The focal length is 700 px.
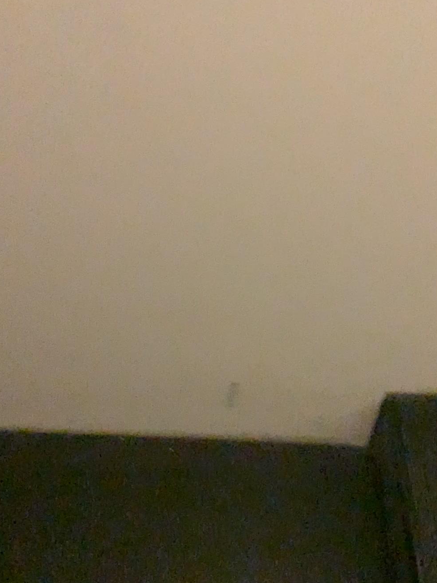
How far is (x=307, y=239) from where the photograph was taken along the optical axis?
0.99 metres

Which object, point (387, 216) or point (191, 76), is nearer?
point (191, 76)

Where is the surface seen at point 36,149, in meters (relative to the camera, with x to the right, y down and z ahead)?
(-0.23, -0.18, 0.90)

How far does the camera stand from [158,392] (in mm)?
1269

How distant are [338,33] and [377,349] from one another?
22.0 inches

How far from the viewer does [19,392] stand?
128cm

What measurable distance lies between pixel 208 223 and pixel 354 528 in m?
0.64

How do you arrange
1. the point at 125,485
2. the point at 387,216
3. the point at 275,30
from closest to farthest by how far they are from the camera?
the point at 275,30 < the point at 387,216 < the point at 125,485

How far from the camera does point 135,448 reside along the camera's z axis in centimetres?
134

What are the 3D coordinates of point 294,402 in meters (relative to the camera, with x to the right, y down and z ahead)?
(0.14, 0.20, 1.28)

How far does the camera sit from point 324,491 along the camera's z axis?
1293 millimetres

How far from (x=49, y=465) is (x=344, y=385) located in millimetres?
566

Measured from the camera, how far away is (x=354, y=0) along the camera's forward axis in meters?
0.74

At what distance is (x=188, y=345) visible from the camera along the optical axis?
1.17m

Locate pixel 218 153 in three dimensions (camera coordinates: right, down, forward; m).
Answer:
(0.00, -0.17, 0.89)

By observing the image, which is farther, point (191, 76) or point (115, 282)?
point (115, 282)

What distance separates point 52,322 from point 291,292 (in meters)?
0.39

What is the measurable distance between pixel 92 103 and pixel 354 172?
0.33m

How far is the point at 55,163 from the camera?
909 mm

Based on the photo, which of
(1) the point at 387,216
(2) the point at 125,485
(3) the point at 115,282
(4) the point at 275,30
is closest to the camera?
(4) the point at 275,30

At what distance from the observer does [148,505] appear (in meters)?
1.27

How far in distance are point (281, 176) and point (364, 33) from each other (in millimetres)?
208
